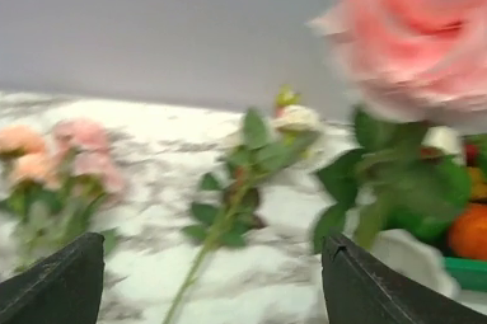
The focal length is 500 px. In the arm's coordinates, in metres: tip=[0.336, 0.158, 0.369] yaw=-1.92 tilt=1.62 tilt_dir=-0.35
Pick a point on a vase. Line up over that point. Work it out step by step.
Vase: pixel (396, 248)
Going straight down, the gripper lands: below the picture
Offset right in the picture ≈ 0.089 m
Offset up in the picture ≈ 0.077 m
Picture right, in the arm's axes = (cos(yaw), sin(yaw)) = (cos(-1.92), sin(-1.92)) = (-0.342, -0.940)
Picture up, in the arm's axes = (-sin(yaw), cos(yaw)) = (0.940, -0.342)
Move = offset right × picture right + offset up × picture up = 0.089 × (-0.342, -0.940) + 0.077 × (0.940, -0.342) = (0.042, -0.110) m
Goal = tip + move = (0.336, 0.158) + (0.042, -0.110) = (0.378, 0.048) m
Length of the move = √(0.042² + (-0.110)²) = 0.118 m
Lined up already (within 0.02 m)? 0.118 ≥ 0.02, so no
